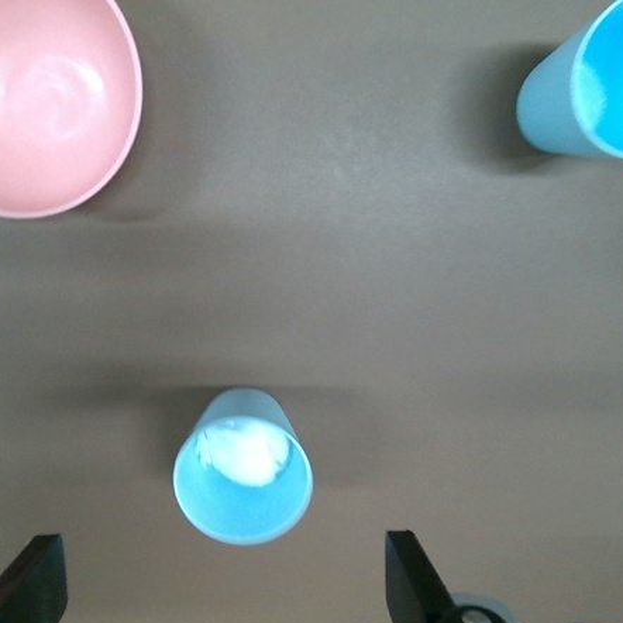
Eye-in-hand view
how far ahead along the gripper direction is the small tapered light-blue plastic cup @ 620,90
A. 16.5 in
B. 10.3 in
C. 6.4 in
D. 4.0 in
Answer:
C
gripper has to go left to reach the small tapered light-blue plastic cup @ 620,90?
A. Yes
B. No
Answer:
B
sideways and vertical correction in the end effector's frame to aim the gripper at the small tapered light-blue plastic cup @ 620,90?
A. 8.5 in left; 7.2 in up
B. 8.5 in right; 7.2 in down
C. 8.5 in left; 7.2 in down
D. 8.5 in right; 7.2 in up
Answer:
D
